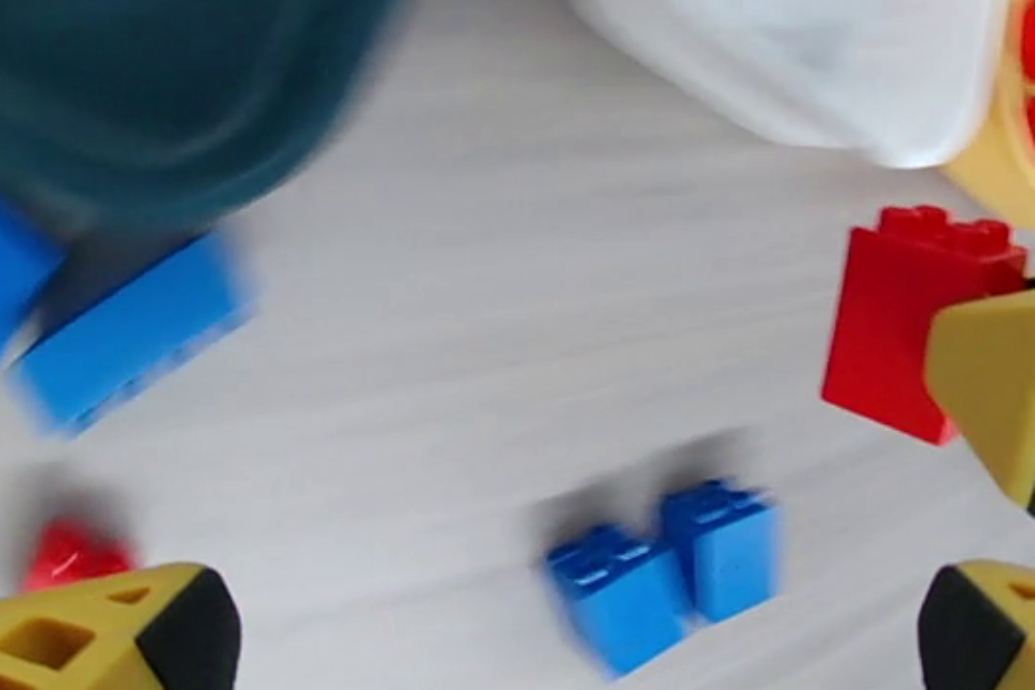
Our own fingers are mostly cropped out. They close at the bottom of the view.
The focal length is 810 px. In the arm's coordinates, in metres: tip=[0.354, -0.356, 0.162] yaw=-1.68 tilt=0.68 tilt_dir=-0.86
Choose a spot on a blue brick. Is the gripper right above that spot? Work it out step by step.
Blue brick: pixel (615, 579)
Where the gripper would land: (303, 418)
Error right in the picture ≈ 0.086 m
Error up in the picture ≈ -0.053 m
Picture right, in the arm's axes = (cos(yaw), sin(yaw)) = (cos(-1.68), sin(-1.68)) = (-0.109, -0.994)
Picture up, in the arm's axes = (-sin(yaw), cos(yaw)) = (0.994, -0.109)
Move = error right × picture right + error up × picture up = 0.086 × (-0.109, -0.994) + (-0.053) × (0.994, -0.109) = (-0.062, -0.080) m
New position = tip + move = (0.354, -0.356) + (-0.062, -0.080) = (0.292, -0.436) m
Distance to move = √((-0.062)² + (-0.080)²) = 0.101 m
Lined up (within 0.02 m)? 0.101 ≥ 0.02, so no
